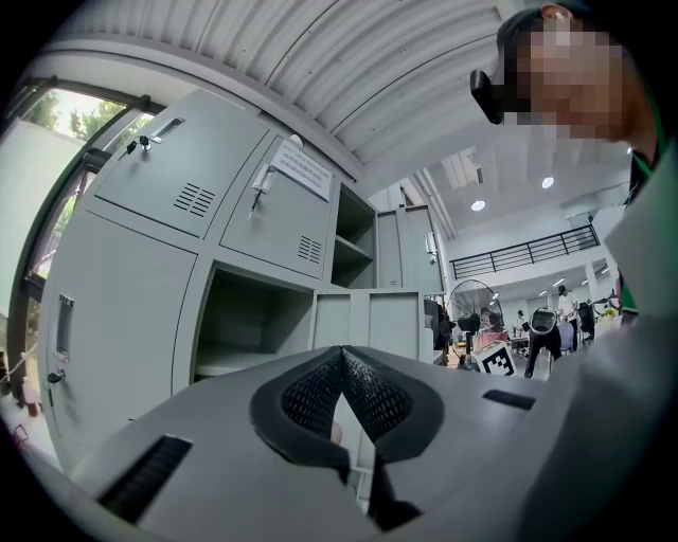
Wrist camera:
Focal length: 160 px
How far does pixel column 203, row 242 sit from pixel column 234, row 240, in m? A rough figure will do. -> Roughly 0.06 m
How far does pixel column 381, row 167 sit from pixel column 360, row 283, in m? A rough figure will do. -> Roughly 1.27 m
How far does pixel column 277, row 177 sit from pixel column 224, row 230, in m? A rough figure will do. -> Roughly 0.22 m
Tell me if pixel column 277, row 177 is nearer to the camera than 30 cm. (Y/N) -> N
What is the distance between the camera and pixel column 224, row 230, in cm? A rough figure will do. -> Roughly 28 cm
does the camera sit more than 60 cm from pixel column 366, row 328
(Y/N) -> N
